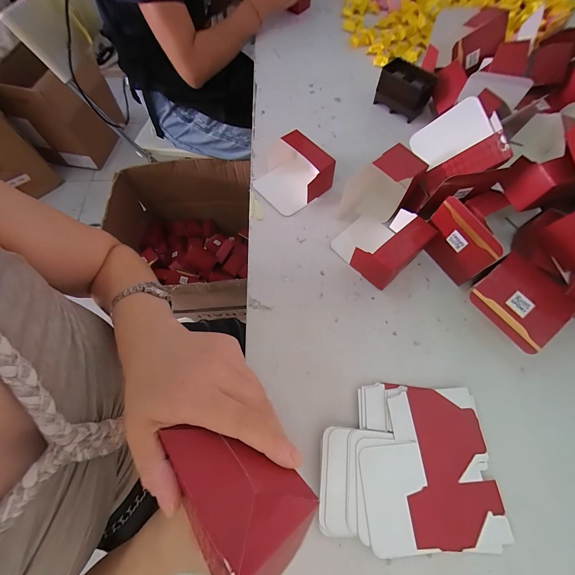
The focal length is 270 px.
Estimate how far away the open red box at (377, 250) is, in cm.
38.4
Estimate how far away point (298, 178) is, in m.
0.40
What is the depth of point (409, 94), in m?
0.47
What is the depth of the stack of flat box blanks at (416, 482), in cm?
29.5
